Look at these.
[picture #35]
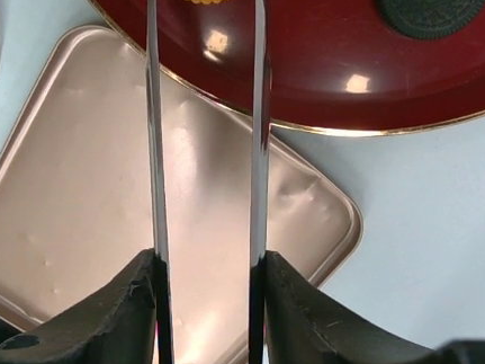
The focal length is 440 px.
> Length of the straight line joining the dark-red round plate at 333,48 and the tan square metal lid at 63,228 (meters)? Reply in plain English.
About 0.175 m, straight-line.
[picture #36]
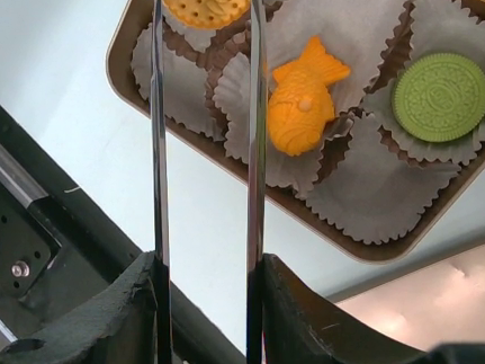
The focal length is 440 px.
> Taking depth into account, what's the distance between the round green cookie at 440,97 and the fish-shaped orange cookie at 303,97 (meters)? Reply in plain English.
That's roughly 0.068 m.
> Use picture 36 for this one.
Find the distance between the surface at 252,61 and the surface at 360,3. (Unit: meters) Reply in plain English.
Around 0.062 m.
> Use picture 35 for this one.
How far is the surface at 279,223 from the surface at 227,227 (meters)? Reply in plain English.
Around 0.029 m, point to point.
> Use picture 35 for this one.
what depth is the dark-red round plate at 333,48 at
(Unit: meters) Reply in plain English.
Its depth is about 0.213 m.
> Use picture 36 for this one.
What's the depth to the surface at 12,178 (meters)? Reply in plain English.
The camera is 0.340 m from the surface at 12,178.
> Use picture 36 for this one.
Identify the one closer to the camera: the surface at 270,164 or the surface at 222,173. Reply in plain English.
Looks like the surface at 270,164.
